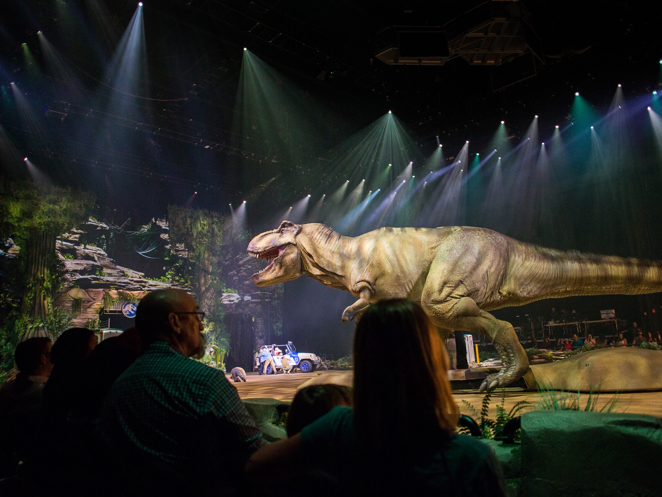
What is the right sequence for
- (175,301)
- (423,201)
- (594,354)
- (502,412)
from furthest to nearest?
(423,201) → (594,354) → (502,412) → (175,301)

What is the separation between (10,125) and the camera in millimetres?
11443

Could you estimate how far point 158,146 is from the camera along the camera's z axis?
1352 cm

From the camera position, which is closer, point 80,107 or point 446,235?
point 446,235

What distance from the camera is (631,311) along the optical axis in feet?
38.5

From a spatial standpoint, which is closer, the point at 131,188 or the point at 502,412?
the point at 502,412

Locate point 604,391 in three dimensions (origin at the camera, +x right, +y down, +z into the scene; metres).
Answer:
(2.23, 1.17, 3.57)

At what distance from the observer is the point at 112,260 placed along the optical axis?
1399 centimetres

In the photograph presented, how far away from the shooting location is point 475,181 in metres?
14.8

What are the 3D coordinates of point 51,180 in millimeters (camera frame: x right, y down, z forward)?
(-8010, -1960, 13013)

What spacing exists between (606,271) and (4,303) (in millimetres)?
13518

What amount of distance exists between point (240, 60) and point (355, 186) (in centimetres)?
704

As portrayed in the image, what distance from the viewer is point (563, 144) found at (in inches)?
490

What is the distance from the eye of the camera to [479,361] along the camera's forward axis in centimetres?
1003

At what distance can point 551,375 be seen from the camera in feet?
13.2

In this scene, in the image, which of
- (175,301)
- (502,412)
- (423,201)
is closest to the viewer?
(175,301)

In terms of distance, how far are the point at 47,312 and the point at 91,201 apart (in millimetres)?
3441

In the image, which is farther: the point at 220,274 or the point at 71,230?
the point at 220,274

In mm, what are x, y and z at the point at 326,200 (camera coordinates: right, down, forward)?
(-164, -1820, 17043)

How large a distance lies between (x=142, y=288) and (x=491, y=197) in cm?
1163

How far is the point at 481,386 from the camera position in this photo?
419 centimetres

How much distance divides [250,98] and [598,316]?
36.6 ft

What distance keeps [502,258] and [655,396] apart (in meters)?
1.90
